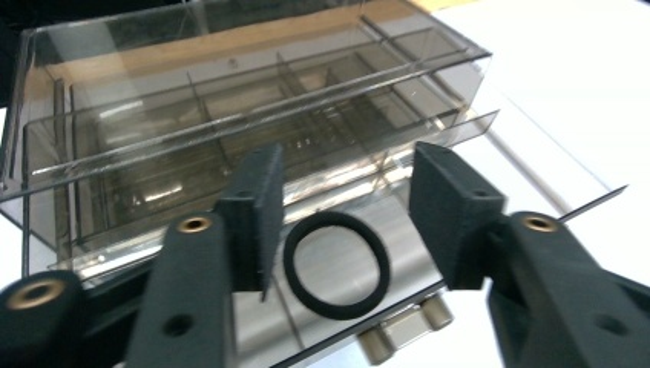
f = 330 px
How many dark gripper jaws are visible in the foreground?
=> Two
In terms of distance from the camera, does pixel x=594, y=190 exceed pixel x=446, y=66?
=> Yep
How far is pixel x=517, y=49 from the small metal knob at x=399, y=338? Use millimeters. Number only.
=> 411
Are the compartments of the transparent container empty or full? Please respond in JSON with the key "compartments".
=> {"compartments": "empty"}
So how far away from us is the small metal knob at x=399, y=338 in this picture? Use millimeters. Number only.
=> 114
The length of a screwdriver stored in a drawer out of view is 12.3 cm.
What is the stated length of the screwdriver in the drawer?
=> 12.3 cm
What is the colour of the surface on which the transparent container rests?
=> White
